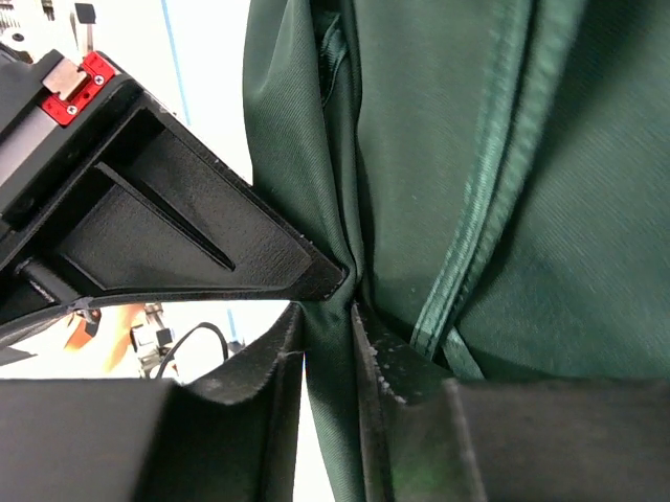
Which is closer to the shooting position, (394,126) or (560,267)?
(560,267)

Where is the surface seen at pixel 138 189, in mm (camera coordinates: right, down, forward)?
(-58, -19, 122)

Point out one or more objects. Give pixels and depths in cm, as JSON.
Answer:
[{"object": "lighter green stitched hem", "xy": [471, 241], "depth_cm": 9.5}]

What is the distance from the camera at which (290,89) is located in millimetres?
123

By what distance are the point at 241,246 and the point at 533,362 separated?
0.088 m

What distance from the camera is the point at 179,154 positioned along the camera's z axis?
0.126 m

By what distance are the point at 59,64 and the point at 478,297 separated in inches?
4.65

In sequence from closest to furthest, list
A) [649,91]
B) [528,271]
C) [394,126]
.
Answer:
[649,91], [528,271], [394,126]

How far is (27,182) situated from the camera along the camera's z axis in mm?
103

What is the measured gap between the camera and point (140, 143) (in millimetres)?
122

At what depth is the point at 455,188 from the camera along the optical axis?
9.8cm

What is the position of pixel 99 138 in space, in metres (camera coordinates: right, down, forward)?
(-0.064, -0.031, 0.112)

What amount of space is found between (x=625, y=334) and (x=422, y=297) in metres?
0.049

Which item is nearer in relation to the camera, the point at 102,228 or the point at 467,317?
the point at 467,317

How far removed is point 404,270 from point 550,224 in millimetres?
44

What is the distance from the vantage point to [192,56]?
266 mm

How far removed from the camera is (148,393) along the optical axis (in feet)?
0.117

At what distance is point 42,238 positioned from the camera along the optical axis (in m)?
0.117
